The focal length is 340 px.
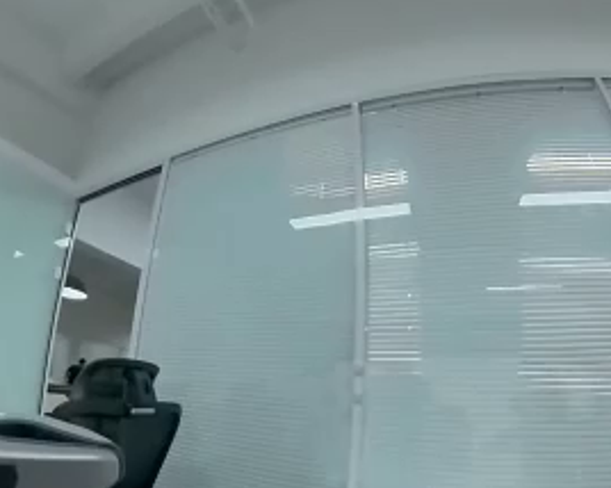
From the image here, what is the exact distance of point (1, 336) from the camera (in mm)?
1591

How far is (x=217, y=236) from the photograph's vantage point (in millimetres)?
1620

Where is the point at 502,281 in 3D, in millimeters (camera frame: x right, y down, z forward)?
(681, 104, 1132)

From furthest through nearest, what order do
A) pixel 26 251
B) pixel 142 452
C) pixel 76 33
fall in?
pixel 76 33
pixel 26 251
pixel 142 452

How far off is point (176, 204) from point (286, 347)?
3.418ft

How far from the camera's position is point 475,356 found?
3.462ft

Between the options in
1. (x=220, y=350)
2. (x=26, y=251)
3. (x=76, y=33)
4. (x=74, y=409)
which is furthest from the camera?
(x=76, y=33)

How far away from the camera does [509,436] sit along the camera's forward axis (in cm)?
90.6

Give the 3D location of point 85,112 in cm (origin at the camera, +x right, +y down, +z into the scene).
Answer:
(-177.1, -118.4, 256.7)

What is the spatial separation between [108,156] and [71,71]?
90.7 centimetres

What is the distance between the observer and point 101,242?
2.090 meters

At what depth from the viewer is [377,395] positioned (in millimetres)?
1091

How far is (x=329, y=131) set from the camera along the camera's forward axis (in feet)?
5.415

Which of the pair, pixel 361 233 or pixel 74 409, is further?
pixel 361 233

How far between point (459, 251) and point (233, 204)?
101.9cm

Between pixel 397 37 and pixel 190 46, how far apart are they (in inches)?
61.97

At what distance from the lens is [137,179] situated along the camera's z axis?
6.940 ft

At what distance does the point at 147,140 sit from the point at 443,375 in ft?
7.177

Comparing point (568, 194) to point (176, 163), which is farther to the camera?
point (176, 163)

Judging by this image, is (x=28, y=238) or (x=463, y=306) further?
(x=28, y=238)

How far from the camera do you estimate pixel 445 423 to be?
98.7 centimetres

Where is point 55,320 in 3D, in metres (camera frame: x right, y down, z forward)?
(-1.684, 0.445, 1.931)

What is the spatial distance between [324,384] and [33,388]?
1.974 metres
